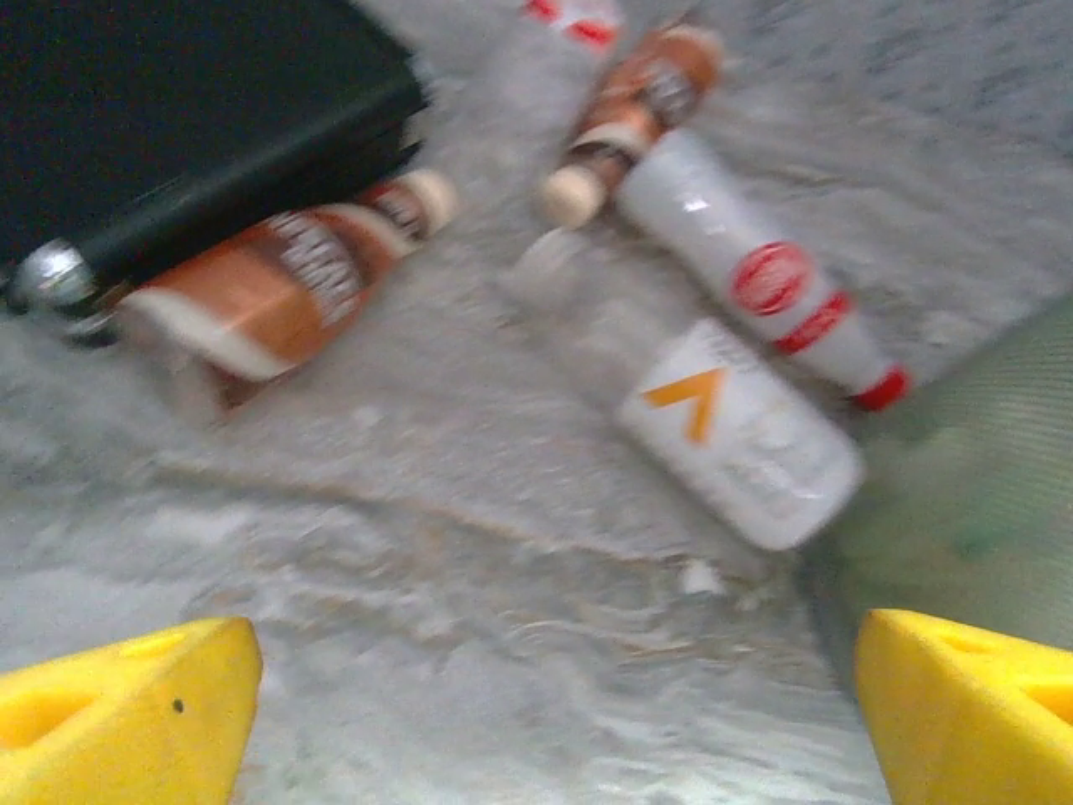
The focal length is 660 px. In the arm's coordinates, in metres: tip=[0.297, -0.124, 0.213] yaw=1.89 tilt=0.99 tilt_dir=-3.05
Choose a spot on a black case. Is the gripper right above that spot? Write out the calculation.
Black case: pixel (185, 118)
Spot straight below the gripper: (388, 719)
Gap right in the picture: about -0.116 m
Gap up in the picture: about 0.215 m
Picture right, in the arm's axes = (cos(yaw), sin(yaw)) = (cos(1.89), sin(1.89)) = (-0.314, 0.949)
Picture up, in the arm's axes = (-sin(yaw), cos(yaw)) = (-0.949, -0.314)
Move = gap right * picture right + gap up * picture up = -0.116 * (-0.314, 0.949) + 0.215 * (-0.949, -0.314) = (-0.168, -0.178) m
New position = tip + move = (0.297, -0.124) + (-0.168, -0.178) = (0.129, -0.302) m
Distance to move = sqrt((-0.168)^2 + (-0.178)^2) = 0.245 m
Lined up (within 0.02 m)? 0.245 >= 0.02, so no
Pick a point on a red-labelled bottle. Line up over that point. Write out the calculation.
Red-labelled bottle: pixel (763, 285)
Spot straight below the gripper: (388, 719)
Gap right in the picture: about 0.175 m
Gap up in the picture: about 0.221 m
Picture right, in the arm's axes = (cos(yaw), sin(yaw)) = (cos(1.89), sin(1.89)) = (-0.314, 0.949)
Picture up, in the arm's axes = (-sin(yaw), cos(yaw)) = (-0.949, -0.314)
Move = gap right * picture right + gap up * picture up = 0.175 * (-0.314, 0.949) + 0.221 * (-0.949, -0.314) = (-0.265, 0.097) m
New position = tip + move = (0.297, -0.124) + (-0.265, 0.097) = (0.032, -0.027) m
Distance to move = sqrt((-0.265)^2 + 0.097^2) = 0.282 m
Lined up already (within 0.02 m)? 0.282 >= 0.02, so no
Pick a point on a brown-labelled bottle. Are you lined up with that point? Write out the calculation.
Brown-labelled bottle: pixel (285, 294)
Spot straight below the gripper: (388, 719)
Gap right in the picture: about -0.064 m
Gap up in the picture: about 0.144 m
Picture right, in the arm's axes = (cos(yaw), sin(yaw)) = (cos(1.89), sin(1.89)) = (-0.314, 0.949)
Picture up, in the arm's axes = (-sin(yaw), cos(yaw)) = (-0.949, -0.314)
Move = gap right * picture right + gap up * picture up = -0.064 * (-0.314, 0.949) + 0.144 * (-0.949, -0.314) = (-0.117, -0.106) m
New position = tip + move = (0.297, -0.124) + (-0.117, -0.106) = (0.180, -0.230) m
Distance to move = sqrt((-0.117)^2 + (-0.106)^2) = 0.158 m
Lined up (within 0.02 m)? 0.158 >= 0.02, so no
